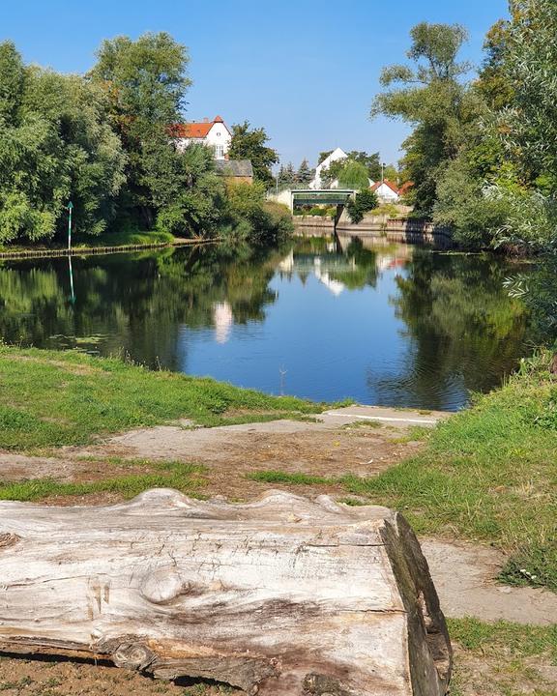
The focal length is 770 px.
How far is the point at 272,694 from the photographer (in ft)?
13.8

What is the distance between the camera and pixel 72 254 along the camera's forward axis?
6272cm

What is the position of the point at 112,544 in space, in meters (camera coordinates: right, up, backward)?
(-1.04, -1.23, -4.80)

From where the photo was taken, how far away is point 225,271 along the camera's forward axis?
2164 inches

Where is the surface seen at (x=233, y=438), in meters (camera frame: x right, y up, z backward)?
(-0.74, -1.49, -12.65)

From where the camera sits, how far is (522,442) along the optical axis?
983cm

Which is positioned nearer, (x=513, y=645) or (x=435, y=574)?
(x=513, y=645)

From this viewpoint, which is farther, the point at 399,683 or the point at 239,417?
the point at 239,417

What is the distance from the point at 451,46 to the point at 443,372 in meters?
51.9

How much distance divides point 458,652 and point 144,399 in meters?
11.3

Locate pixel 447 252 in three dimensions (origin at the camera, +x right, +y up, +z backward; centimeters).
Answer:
(1503, 848, -6831)

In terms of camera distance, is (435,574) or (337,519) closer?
(337,519)

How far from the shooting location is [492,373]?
23719mm

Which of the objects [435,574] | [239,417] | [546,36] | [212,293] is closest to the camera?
[435,574]

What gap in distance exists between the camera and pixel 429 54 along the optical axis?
2697 inches

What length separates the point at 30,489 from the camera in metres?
8.73

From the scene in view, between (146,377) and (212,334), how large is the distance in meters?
11.2

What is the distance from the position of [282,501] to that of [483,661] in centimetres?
168

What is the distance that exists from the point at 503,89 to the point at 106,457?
194 ft

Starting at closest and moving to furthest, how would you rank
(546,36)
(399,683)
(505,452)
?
(399,683), (505,452), (546,36)

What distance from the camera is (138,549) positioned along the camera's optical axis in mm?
4730

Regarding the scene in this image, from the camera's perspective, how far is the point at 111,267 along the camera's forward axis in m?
55.2

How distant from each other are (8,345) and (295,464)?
1679cm
